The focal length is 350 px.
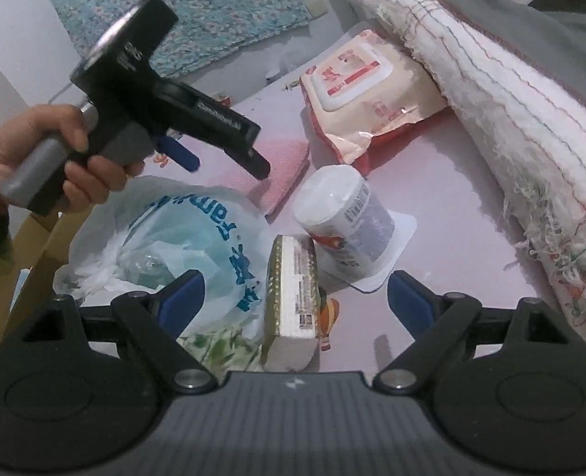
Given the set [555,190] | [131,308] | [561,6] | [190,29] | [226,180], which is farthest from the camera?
[190,29]

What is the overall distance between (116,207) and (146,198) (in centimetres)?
3.0

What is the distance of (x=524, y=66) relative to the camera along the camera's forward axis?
0.541 ft

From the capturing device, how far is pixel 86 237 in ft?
0.881

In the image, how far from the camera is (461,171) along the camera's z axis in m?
0.226

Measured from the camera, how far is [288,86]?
1.687ft

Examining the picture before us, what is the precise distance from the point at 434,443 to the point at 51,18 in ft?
7.110

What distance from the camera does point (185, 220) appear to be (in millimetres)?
257

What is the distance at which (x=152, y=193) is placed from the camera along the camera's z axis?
307 millimetres

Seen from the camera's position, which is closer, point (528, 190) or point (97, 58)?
point (528, 190)

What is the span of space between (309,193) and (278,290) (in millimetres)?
64

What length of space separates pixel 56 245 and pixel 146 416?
1.183 ft

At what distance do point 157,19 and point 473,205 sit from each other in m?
0.259

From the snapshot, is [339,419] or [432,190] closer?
[339,419]

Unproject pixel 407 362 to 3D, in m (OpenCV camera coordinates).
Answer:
(0.023, 0.026, 0.065)

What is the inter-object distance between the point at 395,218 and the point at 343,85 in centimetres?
14.6

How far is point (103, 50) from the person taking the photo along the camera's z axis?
185 mm

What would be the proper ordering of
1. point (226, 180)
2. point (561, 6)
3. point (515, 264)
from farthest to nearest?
point (226, 180), point (561, 6), point (515, 264)

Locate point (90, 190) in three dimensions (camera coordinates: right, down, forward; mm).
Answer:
(-148, -31, 224)

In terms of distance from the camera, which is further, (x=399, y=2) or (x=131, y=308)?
(x=399, y=2)

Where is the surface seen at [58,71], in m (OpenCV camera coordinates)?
(-1.202, -0.804, 1.336)

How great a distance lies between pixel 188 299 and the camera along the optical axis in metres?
0.117

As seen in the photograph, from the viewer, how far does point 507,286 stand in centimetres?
16.4
